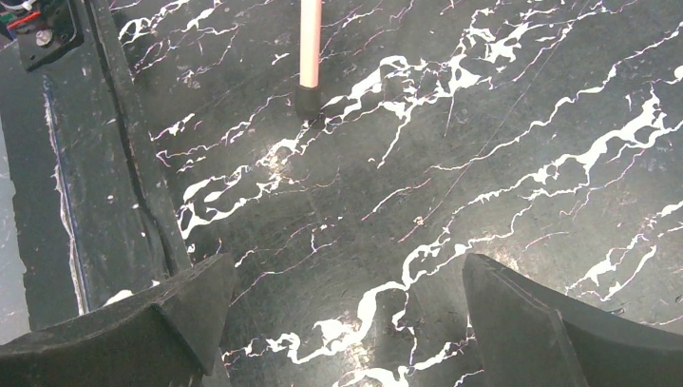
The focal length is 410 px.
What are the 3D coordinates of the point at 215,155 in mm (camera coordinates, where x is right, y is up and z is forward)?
(-102, 30, 336)

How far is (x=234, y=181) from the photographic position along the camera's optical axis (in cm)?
32.2

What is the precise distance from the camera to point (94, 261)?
340 millimetres

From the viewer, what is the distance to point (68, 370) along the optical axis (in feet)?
0.207

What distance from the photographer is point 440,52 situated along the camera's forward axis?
12.04 inches

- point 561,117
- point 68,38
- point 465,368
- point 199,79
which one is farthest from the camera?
point 68,38

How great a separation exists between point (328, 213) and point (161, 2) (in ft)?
0.952

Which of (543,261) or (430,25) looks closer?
(543,261)

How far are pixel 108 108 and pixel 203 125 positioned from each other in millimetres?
114

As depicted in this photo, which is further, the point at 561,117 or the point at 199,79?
the point at 199,79

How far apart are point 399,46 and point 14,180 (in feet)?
1.225

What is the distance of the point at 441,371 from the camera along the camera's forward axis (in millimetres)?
238

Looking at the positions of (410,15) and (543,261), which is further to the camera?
(410,15)

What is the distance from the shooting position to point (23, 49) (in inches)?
17.69

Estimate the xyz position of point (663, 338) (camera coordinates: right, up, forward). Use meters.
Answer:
(0.055, -0.025, 0.067)

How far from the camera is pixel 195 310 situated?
0.112 metres

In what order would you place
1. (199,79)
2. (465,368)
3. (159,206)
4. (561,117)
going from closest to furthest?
1. (465,368)
2. (561,117)
3. (159,206)
4. (199,79)

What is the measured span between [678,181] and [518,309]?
0.681 ft

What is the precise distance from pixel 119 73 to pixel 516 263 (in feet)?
1.276

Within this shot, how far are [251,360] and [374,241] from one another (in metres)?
0.115

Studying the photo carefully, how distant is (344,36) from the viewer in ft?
1.103

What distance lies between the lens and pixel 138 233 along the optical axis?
338 mm

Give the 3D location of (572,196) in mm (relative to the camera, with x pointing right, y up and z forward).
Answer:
(142, -2, 248)
